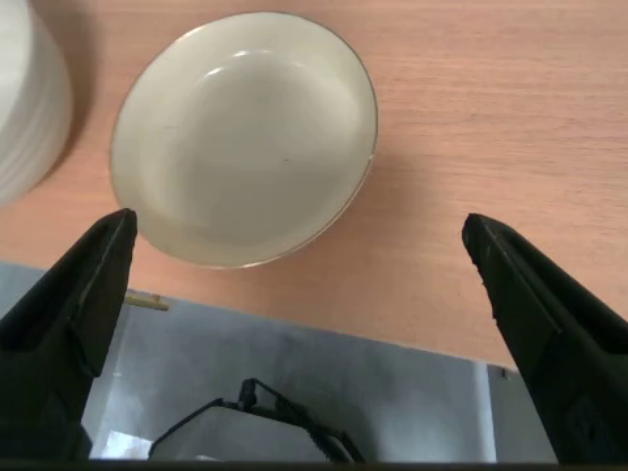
- further back: the point at (457, 208) or the point at (155, 38): the point at (155, 38)
- Distance (the point at (547, 55), the point at (275, 361)): 871 mm
- the point at (263, 123) ↔ the point at (457, 208) distance: 129 mm
